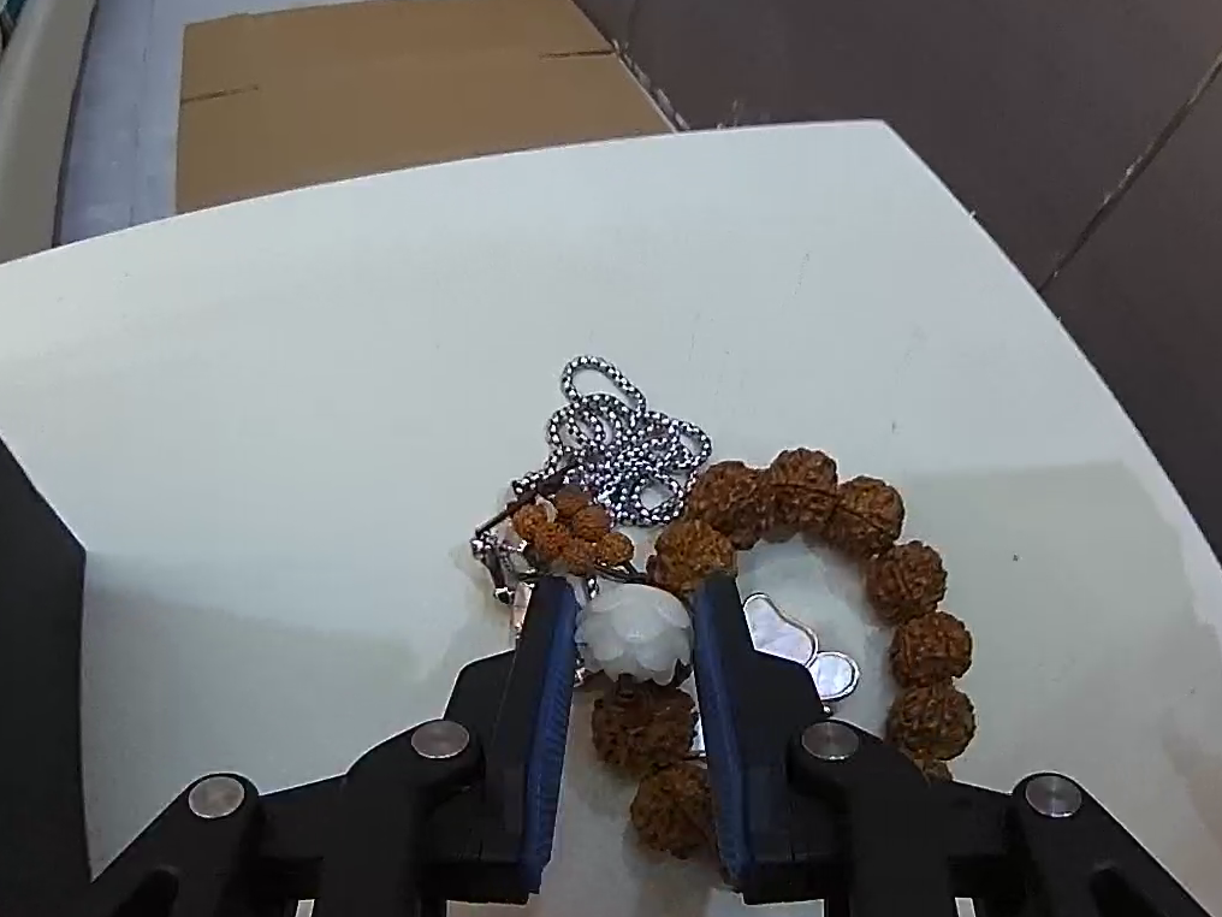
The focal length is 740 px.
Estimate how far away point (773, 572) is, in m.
0.161
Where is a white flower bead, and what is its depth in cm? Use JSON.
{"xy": [633, 632], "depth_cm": 11.5}
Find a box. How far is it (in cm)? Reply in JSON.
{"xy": [319, 94], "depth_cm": 87.4}
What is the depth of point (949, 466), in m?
0.191
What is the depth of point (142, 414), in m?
0.140
